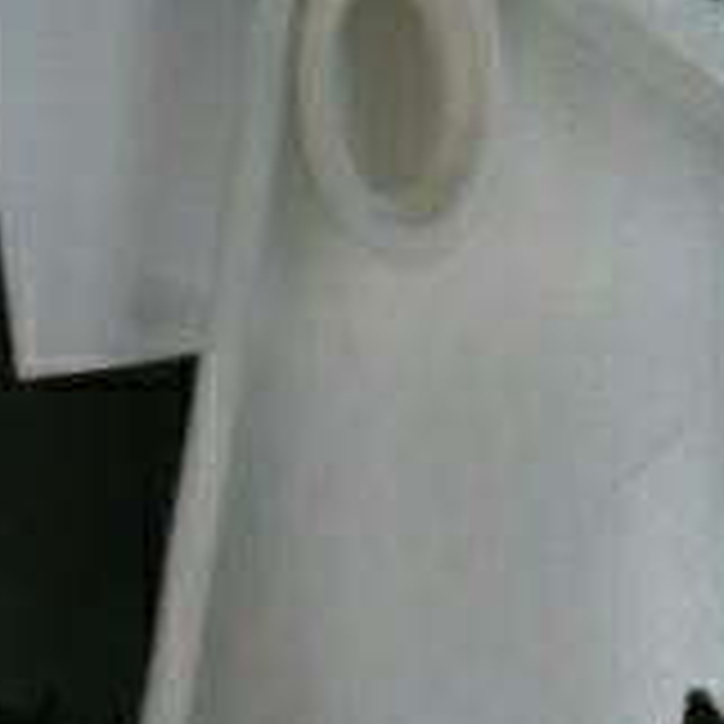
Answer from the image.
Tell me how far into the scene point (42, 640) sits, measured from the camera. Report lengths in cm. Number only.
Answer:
19.6
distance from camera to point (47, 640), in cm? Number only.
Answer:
19.6
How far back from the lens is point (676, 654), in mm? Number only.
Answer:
215
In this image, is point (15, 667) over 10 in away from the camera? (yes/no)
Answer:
no
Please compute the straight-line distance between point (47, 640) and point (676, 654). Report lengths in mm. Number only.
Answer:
183
